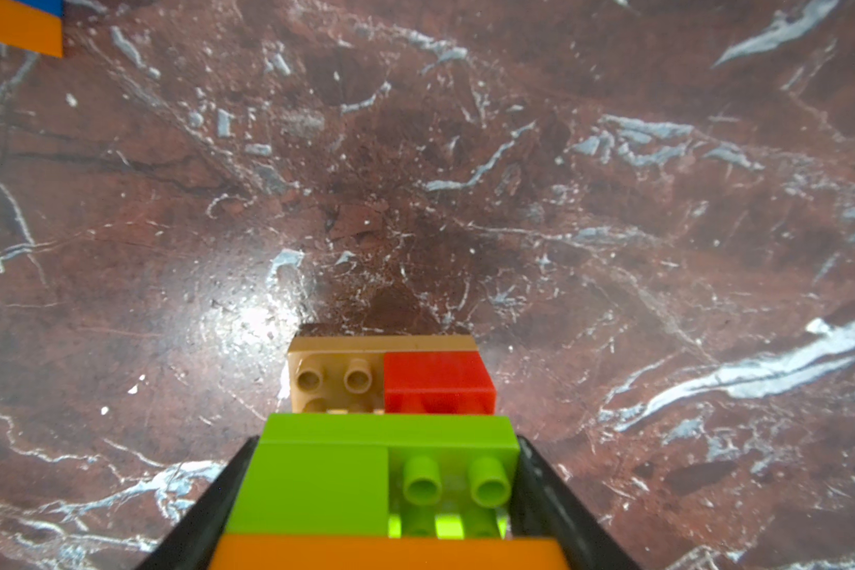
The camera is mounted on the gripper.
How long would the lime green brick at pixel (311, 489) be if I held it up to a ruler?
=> At its longest, the lime green brick at pixel (311, 489) measures roughly 31 mm.
